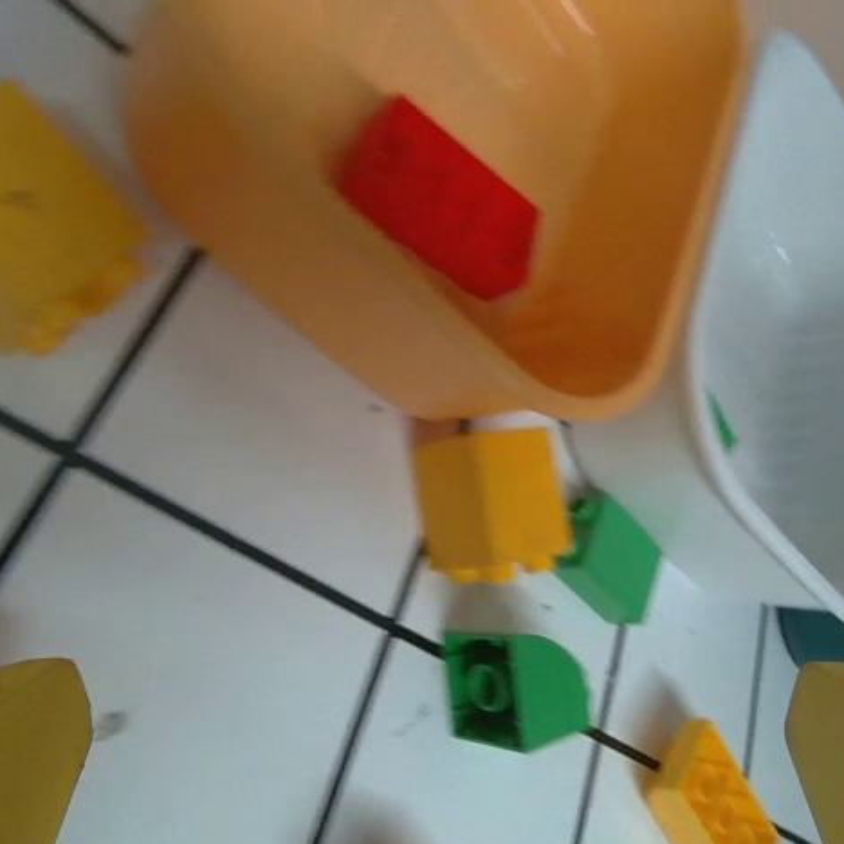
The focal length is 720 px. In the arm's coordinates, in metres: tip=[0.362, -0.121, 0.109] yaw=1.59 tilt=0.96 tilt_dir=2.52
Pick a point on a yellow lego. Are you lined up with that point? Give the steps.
Yellow lego: pixel (486, 504)
Going straight down, the gripper lands at: (165, 664)
Offset right in the picture ≈ 0.074 m
Offset up in the picture ≈ 0.042 m
Picture right, in the arm's axes = (cos(yaw), sin(yaw)) = (cos(1.59), sin(1.59)) = (-0.019, 1.000)
Picture up, in the arm's axes = (-sin(yaw), cos(yaw)) = (-1.000, -0.019)
Move = offset right × picture right + offset up × picture up = 0.074 × (-0.019, 1.000) + 0.042 × (-1.000, -0.019) = (-0.043, 0.073) m
Target = tip + move = (0.362, -0.121) + (-0.043, 0.073) = (0.319, -0.048) m
Distance to move = √((-0.043)² + 0.073²) = 0.085 m
Lined up (within 0.02 m)? 0.085 ≥ 0.02, so no
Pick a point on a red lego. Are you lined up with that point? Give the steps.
Red lego: pixel (435, 197)
Going straight down, the gripper lands at: (165, 664)
Offset right in the picture ≈ 0.059 m
Offset up in the picture ≈ 0.134 m
Picture right, in the arm's axes = (cos(yaw), sin(yaw)) = (cos(1.59), sin(1.59)) = (-0.019, 1.000)
Picture up, in the arm's axes = (-sin(yaw), cos(yaw)) = (-1.000, -0.019)
Move = offset right × picture right + offset up × picture up = 0.059 × (-0.019, 1.000) + 0.134 × (-1.000, -0.019) = (-0.135, 0.056) m
Target = tip + move = (0.362, -0.121) + (-0.135, 0.056) = (0.227, -0.065) m
Distance to move = √((-0.135)² + 0.056²) = 0.146 m
Lined up (within 0.02 m)? 0.146 ≥ 0.02, so no
